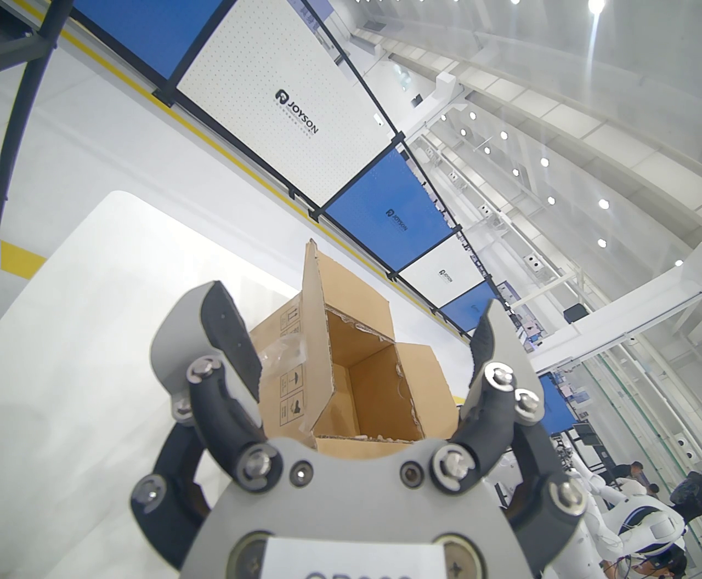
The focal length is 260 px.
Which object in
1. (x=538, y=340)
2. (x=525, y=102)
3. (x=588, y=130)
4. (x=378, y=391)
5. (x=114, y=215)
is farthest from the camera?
(x=538, y=340)

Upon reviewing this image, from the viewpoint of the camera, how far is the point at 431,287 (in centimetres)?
387.3

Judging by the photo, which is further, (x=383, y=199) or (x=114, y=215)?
(x=383, y=199)

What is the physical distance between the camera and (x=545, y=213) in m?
6.089

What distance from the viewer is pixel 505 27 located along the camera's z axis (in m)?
4.181

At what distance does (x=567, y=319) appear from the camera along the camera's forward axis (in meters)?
5.395

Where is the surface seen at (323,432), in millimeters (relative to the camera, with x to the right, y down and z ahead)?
(-66, 289, 523)

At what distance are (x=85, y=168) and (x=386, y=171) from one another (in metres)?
2.141

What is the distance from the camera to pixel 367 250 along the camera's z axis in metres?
3.166

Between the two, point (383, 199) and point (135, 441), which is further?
point (383, 199)

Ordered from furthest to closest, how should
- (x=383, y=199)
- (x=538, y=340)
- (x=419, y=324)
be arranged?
1. (x=538, y=340)
2. (x=419, y=324)
3. (x=383, y=199)

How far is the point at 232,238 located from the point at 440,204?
2211 mm

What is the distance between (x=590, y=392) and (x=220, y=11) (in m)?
8.887

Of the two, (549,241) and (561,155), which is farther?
(549,241)

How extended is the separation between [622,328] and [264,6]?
22.384 feet

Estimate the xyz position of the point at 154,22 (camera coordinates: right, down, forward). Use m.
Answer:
(-1.264, -1.669, 1.455)

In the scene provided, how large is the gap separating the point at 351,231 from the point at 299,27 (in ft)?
5.646

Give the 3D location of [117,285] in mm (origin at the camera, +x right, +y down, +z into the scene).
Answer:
(-357, -6, 373)

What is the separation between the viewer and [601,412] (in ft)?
18.739

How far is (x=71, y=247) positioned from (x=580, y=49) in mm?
6021

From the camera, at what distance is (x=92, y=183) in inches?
41.09

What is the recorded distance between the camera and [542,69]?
4218 millimetres

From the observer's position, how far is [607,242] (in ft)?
16.730
